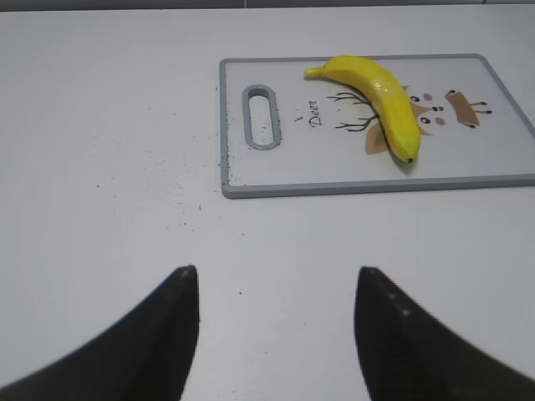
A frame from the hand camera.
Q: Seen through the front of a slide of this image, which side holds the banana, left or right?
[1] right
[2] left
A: [1] right
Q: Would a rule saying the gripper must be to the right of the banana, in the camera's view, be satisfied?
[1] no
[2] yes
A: [1] no
